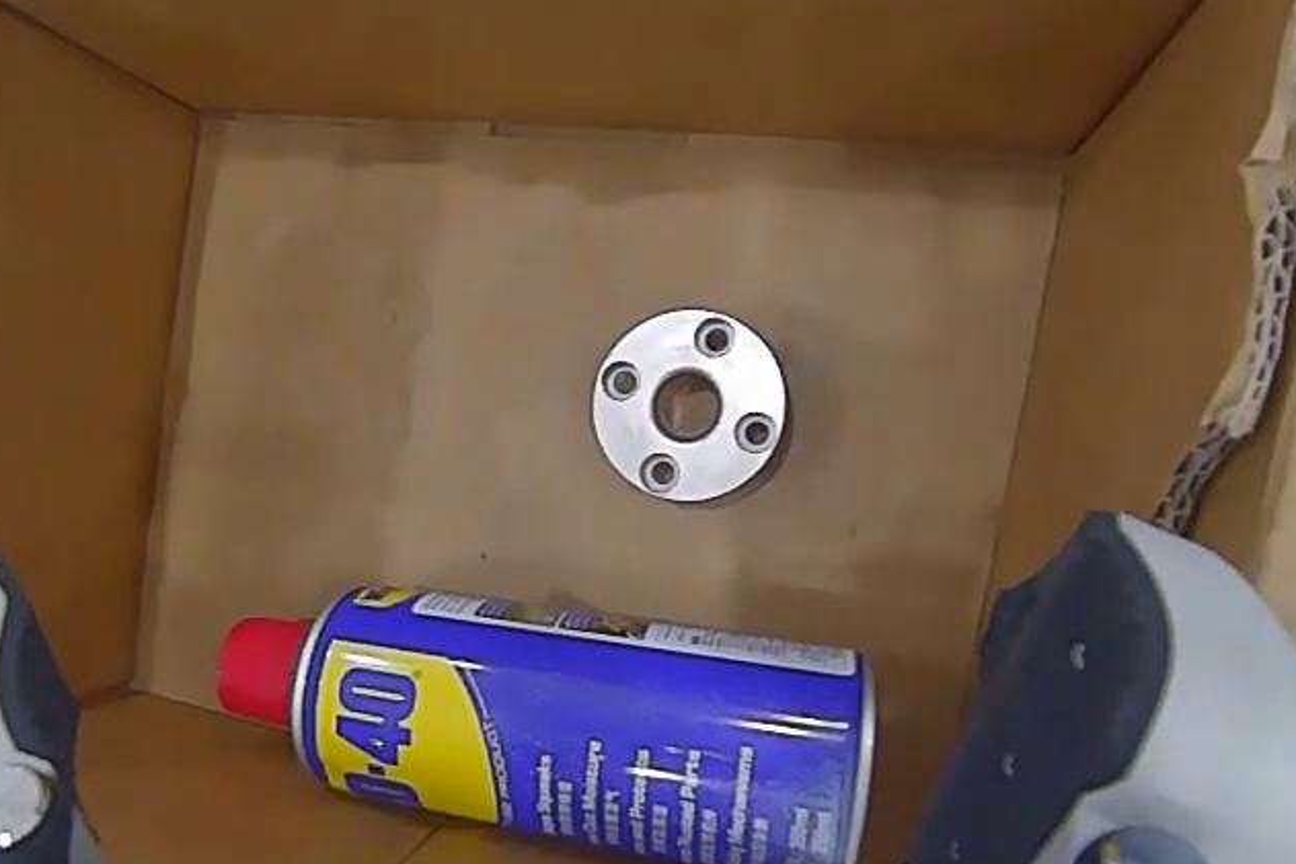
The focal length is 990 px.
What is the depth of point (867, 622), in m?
0.29
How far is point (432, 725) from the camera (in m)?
0.27
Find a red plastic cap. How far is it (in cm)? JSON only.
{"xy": [255, 680], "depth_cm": 29.7}
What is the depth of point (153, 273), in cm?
34.0
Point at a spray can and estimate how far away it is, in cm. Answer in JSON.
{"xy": [701, 748], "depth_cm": 24.4}
